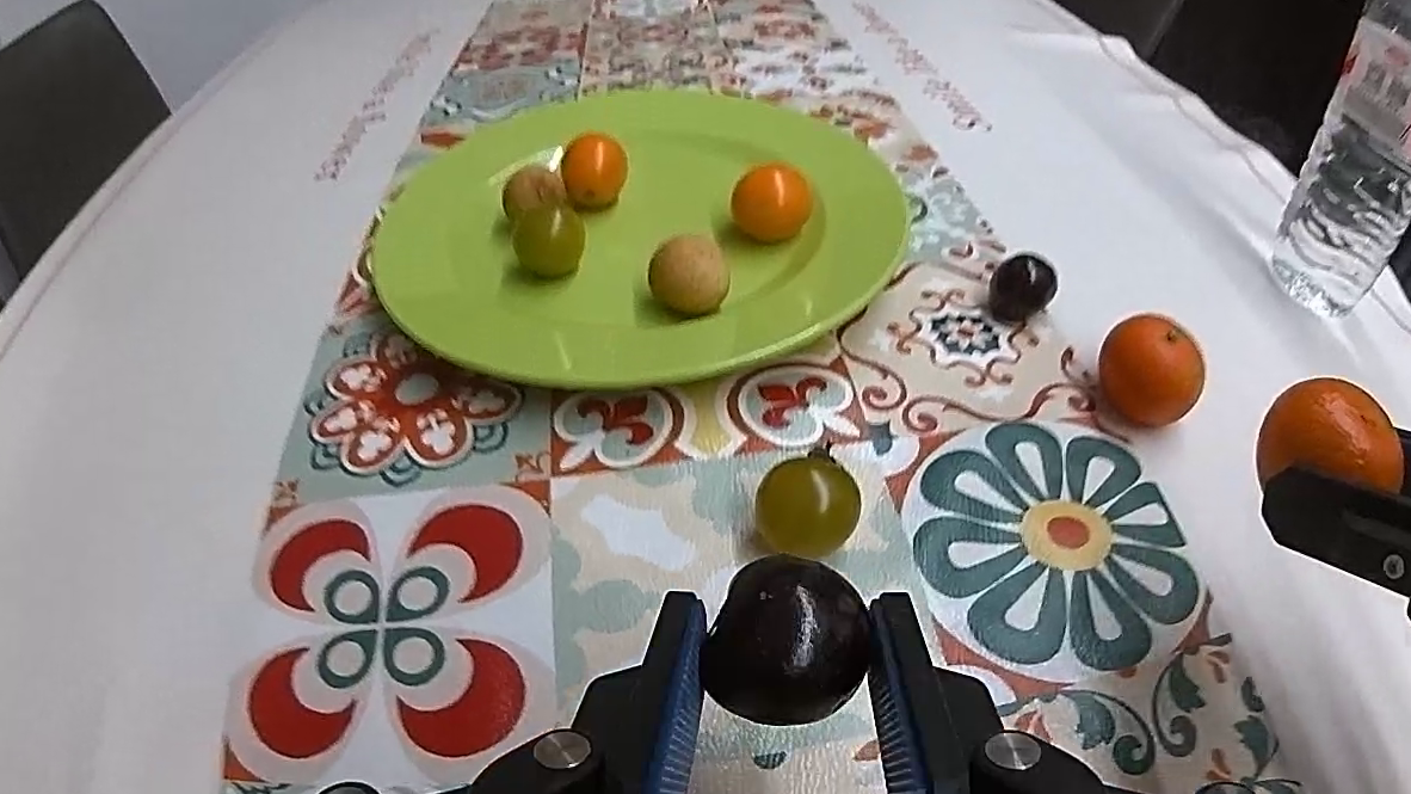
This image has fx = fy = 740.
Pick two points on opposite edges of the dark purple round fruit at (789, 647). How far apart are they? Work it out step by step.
Physical size: about 2.7 cm
Edge pixels: (756, 721), (827, 567)
Size in pixels = sqrt((827 - 756)^2 + (721 - 567)^2) = 170 px
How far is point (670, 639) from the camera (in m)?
0.101
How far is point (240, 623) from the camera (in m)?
0.165
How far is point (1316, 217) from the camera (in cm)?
28.3
